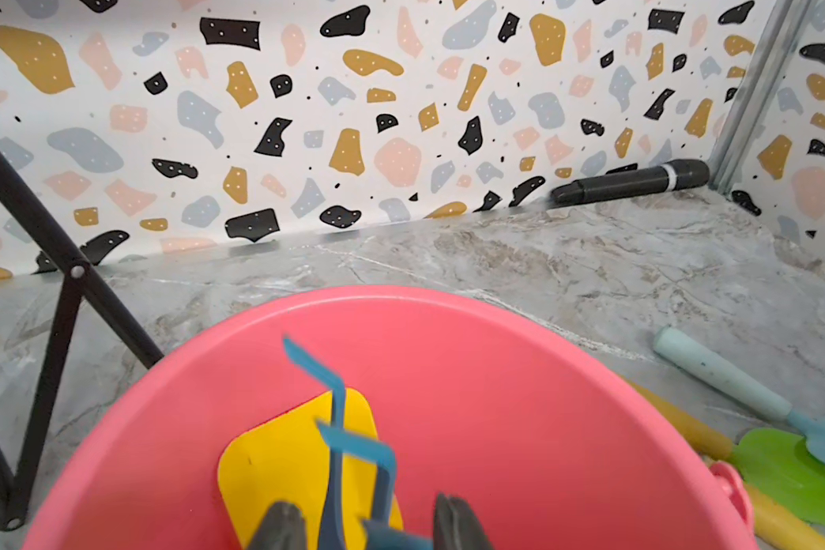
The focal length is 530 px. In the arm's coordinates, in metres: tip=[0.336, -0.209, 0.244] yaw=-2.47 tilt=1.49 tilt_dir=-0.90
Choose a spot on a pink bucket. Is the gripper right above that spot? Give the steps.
Pink bucket: pixel (511, 425)
Going straight down, the gripper lands: below the image
Error right in the image ≈ 0.067 m
Error up in the image ≈ 0.100 m
Image right, in the arm's axes = (cos(yaw), sin(yaw)) = (cos(-2.47), sin(-2.47)) = (-0.783, -0.622)
Image up, in the arm's axes = (-sin(yaw), cos(yaw)) = (0.622, -0.783)
Move = error right * image right + error up * image up = 0.067 * (-0.783, -0.622) + 0.100 * (0.622, -0.783) = (0.010, -0.120) m
Target = tip + move = (0.336, -0.209) + (0.010, -0.120) = (0.346, -0.329) m
Distance to move = sqrt(0.010^2 + (-0.120)^2) = 0.120 m
Lined up (within 0.02 m)? 0.120 >= 0.02, so no
